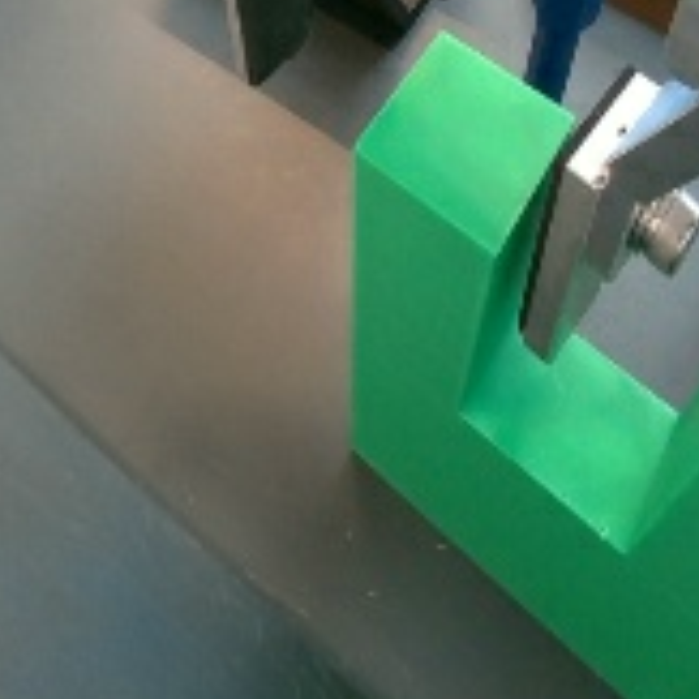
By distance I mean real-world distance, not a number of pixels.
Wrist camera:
Based on this photo, what's the distance between the point at column 409, row 439 and the point at column 19, row 366? approximately 5.1 inches
Distance from the point at column 203, row 499 to the point at column 75, row 319? approximately 2.6 inches
Which is closer to where the photo was taken from, the point at column 19, row 366 or the point at column 508, row 233? the point at column 508, row 233
